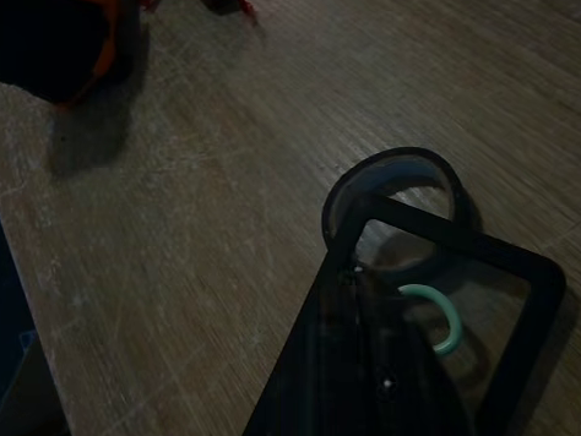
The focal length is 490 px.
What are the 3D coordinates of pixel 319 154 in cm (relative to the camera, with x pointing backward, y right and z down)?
(-19.4, 1.2, -2.5)

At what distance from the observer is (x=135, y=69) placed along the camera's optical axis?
10.73 inches

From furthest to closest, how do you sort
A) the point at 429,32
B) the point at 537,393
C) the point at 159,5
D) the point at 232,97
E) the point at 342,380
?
1. the point at 159,5
2. the point at 232,97
3. the point at 429,32
4. the point at 537,393
5. the point at 342,380

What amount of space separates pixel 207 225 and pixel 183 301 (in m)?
0.03

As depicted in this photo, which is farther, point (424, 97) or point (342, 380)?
point (424, 97)

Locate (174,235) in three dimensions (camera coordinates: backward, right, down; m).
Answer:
(-0.216, -0.049, 0.008)

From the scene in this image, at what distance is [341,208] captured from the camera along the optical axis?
0.17 m

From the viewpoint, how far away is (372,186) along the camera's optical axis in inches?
6.81

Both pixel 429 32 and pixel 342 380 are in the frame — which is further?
pixel 429 32

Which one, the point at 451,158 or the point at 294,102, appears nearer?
the point at 451,158

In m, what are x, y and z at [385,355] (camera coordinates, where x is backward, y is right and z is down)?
(-0.077, 0.015, 0.022)

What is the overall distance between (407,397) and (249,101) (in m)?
0.17

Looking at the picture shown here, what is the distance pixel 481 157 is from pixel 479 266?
41 millimetres

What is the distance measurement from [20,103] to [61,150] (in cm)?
6.7

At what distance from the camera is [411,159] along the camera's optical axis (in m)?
0.16

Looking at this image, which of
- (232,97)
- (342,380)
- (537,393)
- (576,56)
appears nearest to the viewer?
(342,380)

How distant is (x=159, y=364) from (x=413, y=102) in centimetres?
14.1

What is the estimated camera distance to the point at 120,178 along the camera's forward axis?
0.810 ft

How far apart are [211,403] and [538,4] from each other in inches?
7.27

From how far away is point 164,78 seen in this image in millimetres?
257

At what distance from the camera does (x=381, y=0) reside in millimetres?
206

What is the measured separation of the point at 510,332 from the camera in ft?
0.43

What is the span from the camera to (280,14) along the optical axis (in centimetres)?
23.3
